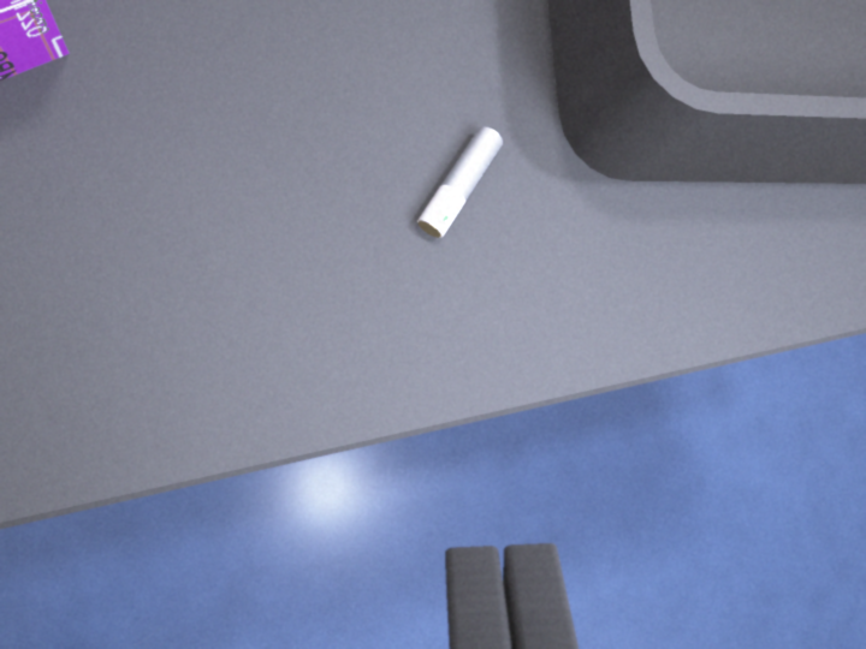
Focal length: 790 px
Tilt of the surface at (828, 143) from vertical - 0°
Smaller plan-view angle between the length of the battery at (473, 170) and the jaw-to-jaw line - 56°
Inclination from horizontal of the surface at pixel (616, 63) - 90°
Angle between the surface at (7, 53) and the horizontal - 90°
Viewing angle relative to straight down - 16°
